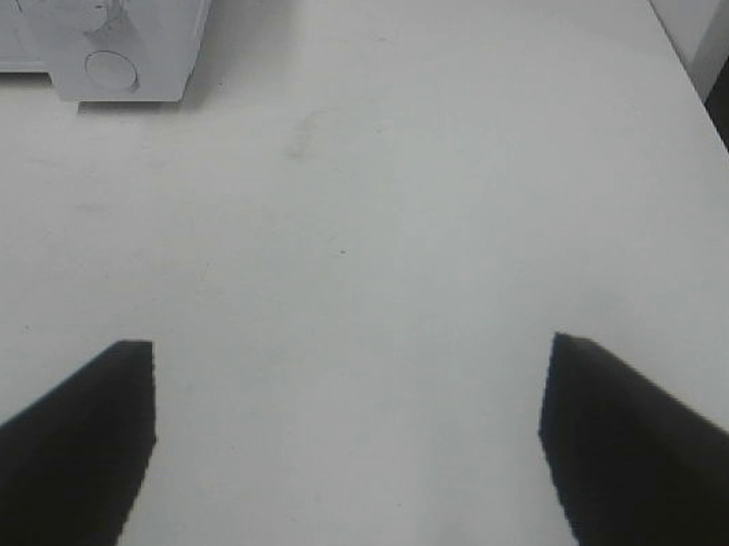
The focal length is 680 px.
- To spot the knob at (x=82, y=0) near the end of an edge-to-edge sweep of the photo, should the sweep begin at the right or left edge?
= right
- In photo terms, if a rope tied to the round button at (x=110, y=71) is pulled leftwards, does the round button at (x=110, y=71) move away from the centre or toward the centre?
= away from the centre
